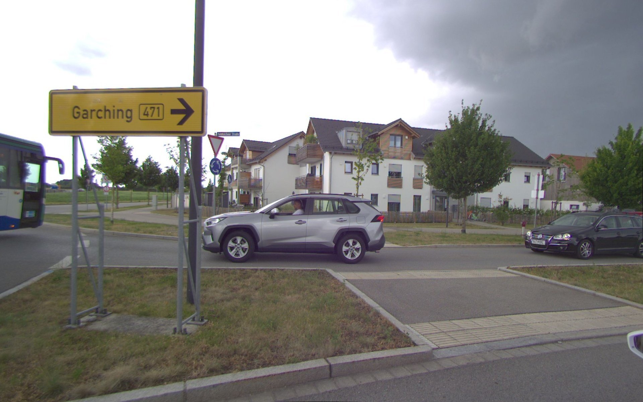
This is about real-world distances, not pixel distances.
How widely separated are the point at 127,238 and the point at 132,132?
27.3 ft

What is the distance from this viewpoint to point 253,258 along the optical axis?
786 cm

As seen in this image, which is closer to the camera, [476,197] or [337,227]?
[337,227]

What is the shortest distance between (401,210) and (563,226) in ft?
59.4

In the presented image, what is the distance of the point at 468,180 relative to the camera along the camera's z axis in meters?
17.2

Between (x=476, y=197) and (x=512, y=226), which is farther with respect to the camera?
(x=476, y=197)

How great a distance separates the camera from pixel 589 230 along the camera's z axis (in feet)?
33.5

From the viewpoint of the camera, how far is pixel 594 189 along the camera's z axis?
21.3m

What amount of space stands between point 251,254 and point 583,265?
25.9 feet

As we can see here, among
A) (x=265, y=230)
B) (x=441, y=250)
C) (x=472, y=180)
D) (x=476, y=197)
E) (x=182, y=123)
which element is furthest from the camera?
(x=476, y=197)

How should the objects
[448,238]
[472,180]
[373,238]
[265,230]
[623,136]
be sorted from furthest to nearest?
1. [623,136]
2. [472,180]
3. [448,238]
4. [373,238]
5. [265,230]

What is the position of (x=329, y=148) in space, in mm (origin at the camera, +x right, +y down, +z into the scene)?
(476, -4816, 30044)

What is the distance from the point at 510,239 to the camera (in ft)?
44.3

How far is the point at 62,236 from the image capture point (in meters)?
10.3

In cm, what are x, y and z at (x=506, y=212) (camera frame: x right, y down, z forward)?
(1751, 81, 3167)

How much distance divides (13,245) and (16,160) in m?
7.24

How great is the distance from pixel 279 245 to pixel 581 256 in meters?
9.18

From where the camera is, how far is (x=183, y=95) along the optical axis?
3179 millimetres

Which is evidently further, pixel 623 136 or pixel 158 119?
pixel 623 136

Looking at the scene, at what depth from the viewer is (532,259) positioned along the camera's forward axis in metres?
9.24

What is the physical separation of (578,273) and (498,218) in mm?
24086

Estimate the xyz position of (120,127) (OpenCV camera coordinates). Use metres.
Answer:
(-2.03, -0.73, 3.28)

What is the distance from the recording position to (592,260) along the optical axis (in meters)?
9.35
